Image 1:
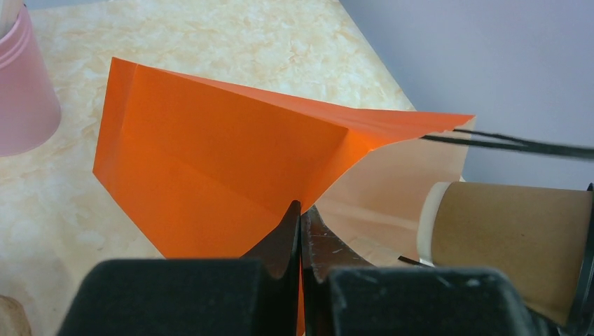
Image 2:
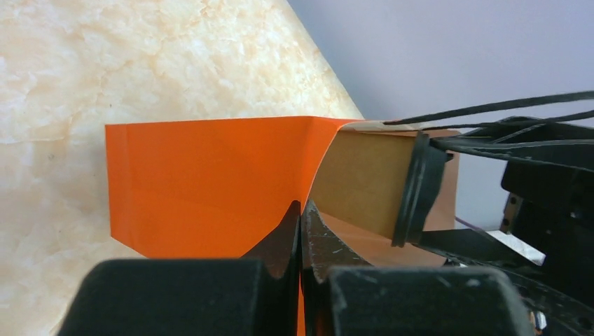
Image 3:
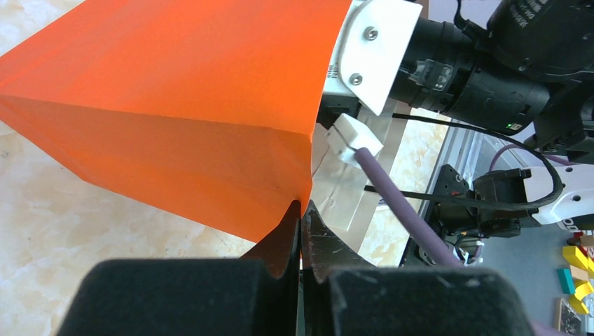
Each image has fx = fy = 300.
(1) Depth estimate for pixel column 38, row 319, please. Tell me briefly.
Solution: Maybe 24.5 centimeters.
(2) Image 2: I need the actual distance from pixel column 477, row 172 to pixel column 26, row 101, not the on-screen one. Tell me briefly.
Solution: Around 86.6 centimeters, point to point.
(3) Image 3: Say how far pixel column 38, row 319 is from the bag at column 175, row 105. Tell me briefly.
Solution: Roughly 25.3 centimeters.
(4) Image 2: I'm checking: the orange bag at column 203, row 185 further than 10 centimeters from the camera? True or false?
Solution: true
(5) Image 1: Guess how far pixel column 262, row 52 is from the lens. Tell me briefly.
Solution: 53.6 centimeters from the camera.
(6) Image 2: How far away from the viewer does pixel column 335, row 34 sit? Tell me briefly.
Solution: Pixel column 335, row 34 sits about 72.8 centimeters away.
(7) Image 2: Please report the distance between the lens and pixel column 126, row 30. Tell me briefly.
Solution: About 40.1 centimeters from the camera.
